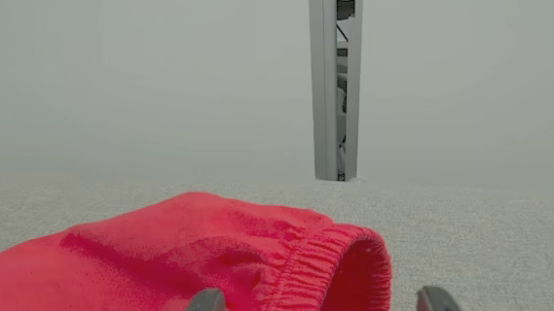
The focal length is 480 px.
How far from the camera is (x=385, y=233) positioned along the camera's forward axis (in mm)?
335

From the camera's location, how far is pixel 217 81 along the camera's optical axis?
2.415 ft

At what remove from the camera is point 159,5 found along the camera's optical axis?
2.352ft

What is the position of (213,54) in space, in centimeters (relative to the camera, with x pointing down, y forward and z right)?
(-13.6, 72.5, -8.7)

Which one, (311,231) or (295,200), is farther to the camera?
(295,200)

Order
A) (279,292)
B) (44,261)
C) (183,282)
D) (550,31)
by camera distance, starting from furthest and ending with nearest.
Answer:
1. (550,31)
2. (44,261)
3. (183,282)
4. (279,292)

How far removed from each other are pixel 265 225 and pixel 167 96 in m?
0.61

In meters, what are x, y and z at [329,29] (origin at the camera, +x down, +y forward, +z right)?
(-0.165, 0.691, 0.071)

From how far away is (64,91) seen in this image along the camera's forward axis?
0.79 metres

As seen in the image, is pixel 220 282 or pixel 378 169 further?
pixel 378 169

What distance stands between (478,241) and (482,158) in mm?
410

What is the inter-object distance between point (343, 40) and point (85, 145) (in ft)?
1.43

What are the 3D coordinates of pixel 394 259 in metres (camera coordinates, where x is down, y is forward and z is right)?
(0.066, 0.302, 0.076)

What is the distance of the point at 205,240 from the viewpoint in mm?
181

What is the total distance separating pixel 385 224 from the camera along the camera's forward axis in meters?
0.35

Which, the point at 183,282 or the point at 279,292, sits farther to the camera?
the point at 183,282

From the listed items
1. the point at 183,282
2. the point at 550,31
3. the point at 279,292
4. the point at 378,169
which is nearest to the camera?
the point at 279,292

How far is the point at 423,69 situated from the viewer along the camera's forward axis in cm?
67.8

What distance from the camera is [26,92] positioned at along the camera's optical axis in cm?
80.0

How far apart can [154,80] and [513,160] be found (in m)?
0.54

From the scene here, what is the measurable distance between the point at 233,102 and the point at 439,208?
0.43 m

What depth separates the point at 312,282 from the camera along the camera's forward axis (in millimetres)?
156

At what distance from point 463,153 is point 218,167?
374 millimetres
